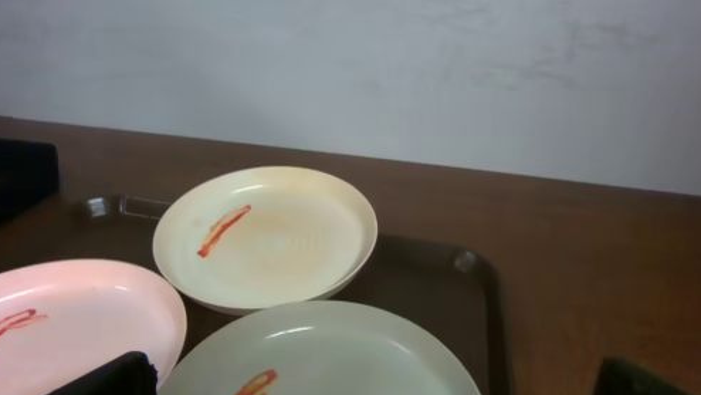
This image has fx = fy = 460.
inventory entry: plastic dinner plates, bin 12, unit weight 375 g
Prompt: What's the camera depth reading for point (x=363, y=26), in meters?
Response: I'd estimate 0.560 meters.

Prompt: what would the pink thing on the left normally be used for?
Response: serving or eating food

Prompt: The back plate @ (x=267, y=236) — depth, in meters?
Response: Estimated at 0.427 meters.

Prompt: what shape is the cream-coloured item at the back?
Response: it's round with a raised rim.

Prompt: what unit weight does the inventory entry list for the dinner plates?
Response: the listed unit weight is 375 g.

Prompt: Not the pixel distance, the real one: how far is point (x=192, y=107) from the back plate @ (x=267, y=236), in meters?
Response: roughly 0.310 meters

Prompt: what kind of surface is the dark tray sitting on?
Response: it's sitting on a dark brown tabletop.

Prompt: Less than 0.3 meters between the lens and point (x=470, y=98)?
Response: No.

